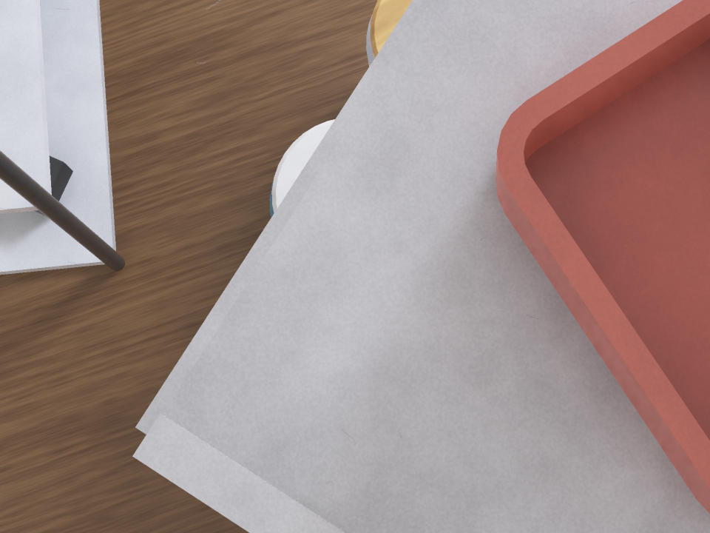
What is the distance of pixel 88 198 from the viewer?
3.049 feet

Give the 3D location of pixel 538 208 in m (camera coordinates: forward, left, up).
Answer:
(0.417, -0.043, 0.014)

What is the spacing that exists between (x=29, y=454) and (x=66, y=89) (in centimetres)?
19.1

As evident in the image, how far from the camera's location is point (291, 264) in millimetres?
452

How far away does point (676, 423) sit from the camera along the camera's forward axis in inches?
16.03

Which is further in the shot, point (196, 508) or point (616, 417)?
point (196, 508)

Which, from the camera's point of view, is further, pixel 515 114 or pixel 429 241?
pixel 429 241

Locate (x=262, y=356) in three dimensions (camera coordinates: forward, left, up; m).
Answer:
(0.448, 0.023, -0.022)

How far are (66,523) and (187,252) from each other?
5.95 inches

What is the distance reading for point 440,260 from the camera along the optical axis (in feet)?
1.474

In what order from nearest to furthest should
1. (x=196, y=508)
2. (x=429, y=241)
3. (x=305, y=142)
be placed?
(x=429, y=241) < (x=305, y=142) < (x=196, y=508)

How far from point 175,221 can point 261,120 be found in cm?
6.9

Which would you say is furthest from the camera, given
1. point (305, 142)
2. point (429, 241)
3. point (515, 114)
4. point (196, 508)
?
point (196, 508)

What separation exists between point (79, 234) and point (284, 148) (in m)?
0.145

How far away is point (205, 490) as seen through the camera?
443mm

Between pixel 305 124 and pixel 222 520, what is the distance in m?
0.209

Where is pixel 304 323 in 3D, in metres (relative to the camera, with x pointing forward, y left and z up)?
(0.449, 0.013, -0.014)

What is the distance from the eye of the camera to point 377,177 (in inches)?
17.87

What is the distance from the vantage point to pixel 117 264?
917 millimetres

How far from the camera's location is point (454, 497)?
0.439 metres

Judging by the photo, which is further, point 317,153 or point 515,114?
point 317,153

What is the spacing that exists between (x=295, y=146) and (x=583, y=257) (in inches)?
15.46

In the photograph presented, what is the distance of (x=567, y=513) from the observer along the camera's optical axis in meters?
0.437
